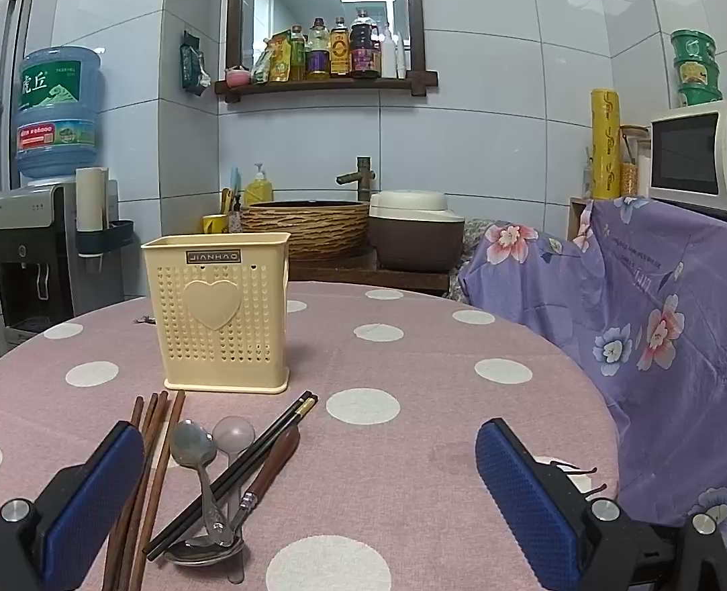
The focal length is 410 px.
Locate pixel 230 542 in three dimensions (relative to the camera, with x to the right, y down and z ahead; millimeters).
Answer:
(-69, 136, 188)

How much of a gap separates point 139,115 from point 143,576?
119.2 centimetres

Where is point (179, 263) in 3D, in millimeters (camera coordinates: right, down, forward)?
(-171, -31, 360)

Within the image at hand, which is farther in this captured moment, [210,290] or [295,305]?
[295,305]

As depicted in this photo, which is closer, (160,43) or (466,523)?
(466,523)

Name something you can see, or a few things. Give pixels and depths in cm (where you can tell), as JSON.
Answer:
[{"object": "brown-handled utensil", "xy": [269, 469], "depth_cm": 27.7}, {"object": "cream perforated utensil holder", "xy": [217, 315], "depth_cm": 37.7}, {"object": "metal spoon", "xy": [196, 464], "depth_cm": 27.8}, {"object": "round pink polka-dot table", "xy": [374, 583], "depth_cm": 19.3}, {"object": "microwave", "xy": [710, 158]}, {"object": "purple floral cloth", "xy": [710, 354]}]

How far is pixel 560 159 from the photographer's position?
129.4cm

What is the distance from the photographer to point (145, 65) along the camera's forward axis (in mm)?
948

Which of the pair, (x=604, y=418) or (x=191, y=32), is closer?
(x=604, y=418)

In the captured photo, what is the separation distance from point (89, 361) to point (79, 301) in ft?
2.118

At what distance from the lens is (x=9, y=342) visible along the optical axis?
0.909 metres

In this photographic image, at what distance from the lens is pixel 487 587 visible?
0.615 feet

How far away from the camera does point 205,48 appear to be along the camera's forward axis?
118.5 cm

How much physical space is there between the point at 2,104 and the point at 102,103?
0.366 meters

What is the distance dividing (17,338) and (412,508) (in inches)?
48.54

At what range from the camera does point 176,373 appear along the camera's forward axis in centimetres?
39.5

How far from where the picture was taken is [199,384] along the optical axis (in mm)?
400

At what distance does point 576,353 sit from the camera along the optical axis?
0.851m
